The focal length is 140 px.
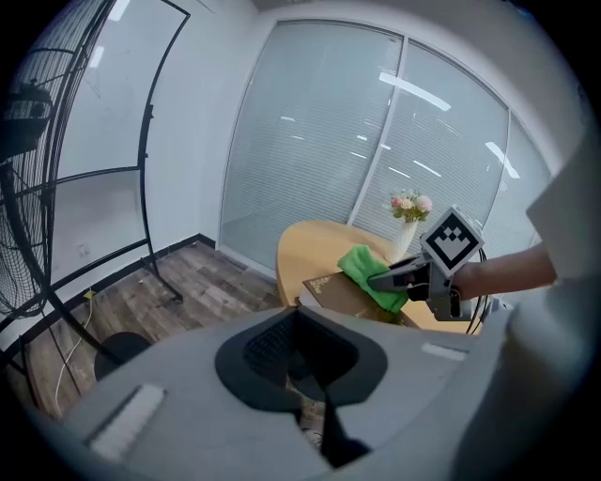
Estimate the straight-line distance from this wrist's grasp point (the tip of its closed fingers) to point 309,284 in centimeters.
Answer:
11.3

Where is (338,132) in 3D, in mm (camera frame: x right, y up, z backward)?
(263, 711, -794)

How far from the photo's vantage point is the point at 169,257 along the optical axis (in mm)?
1049

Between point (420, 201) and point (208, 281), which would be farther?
point (208, 281)

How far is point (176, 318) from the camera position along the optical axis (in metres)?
0.675

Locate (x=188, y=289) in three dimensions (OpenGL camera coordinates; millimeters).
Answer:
(-839, -380, -885)

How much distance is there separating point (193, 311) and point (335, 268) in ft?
3.249

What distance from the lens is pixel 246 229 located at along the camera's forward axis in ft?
4.026

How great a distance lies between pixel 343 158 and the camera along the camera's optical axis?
846 millimetres

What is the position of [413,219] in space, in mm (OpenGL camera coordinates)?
(456, 82, -472)

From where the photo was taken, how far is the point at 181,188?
100.1 centimetres

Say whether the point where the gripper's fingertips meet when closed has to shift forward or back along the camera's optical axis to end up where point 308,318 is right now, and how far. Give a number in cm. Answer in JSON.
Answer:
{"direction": "back", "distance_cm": 2.1}

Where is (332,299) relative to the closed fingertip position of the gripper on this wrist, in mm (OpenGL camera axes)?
(44, -38, -95)

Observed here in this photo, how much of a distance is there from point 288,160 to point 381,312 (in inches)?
40.67

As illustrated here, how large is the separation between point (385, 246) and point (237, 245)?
1.247m

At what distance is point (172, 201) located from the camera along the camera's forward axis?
0.962 m

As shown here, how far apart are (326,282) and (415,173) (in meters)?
1.030

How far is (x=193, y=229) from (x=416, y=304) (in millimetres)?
1793

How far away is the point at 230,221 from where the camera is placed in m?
1.249

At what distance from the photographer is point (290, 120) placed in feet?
2.747

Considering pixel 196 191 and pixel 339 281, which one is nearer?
pixel 339 281

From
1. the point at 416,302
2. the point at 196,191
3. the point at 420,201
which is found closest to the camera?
the point at 416,302

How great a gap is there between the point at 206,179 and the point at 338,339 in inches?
60.86

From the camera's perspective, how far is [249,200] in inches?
44.30

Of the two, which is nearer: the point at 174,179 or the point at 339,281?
the point at 339,281

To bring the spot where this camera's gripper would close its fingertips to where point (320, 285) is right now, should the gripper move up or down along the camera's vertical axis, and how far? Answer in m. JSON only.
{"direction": "down", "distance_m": 0.022}

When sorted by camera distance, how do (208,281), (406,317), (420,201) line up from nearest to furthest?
(406,317), (420,201), (208,281)
